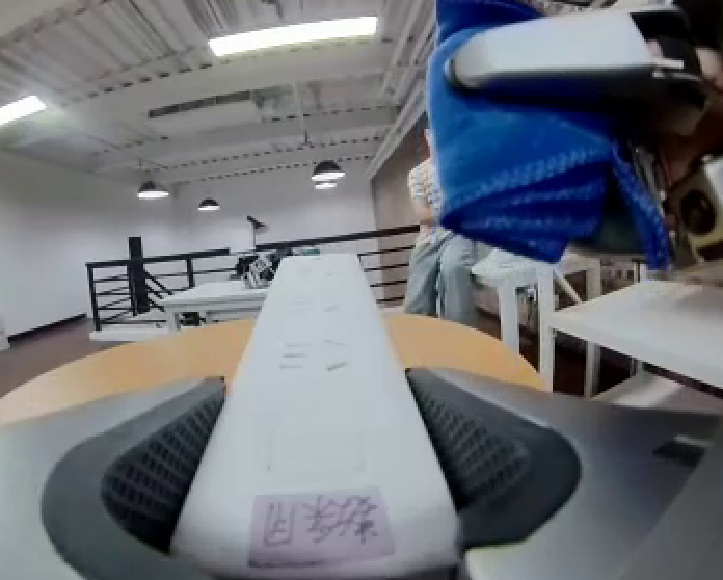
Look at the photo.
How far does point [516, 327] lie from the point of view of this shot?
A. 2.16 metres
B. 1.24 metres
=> B
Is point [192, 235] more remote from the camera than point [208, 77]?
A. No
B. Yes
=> B
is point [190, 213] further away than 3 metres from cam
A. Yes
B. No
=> A
